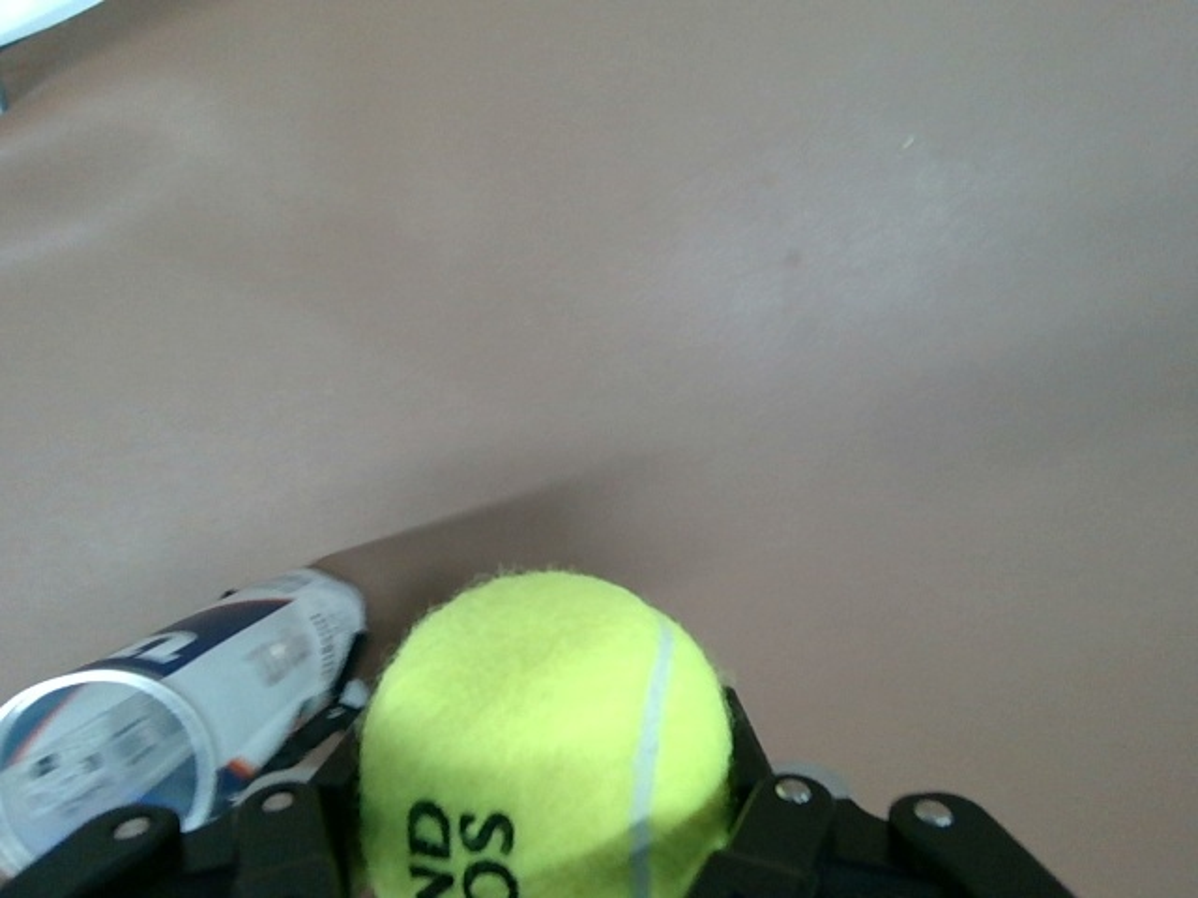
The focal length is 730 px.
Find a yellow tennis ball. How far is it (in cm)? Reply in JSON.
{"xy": [547, 734], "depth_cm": 10.7}
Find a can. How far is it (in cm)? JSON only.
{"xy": [173, 756], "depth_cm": 30.7}
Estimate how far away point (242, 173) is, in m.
0.419
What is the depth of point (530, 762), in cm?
10.5
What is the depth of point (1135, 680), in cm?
43.7
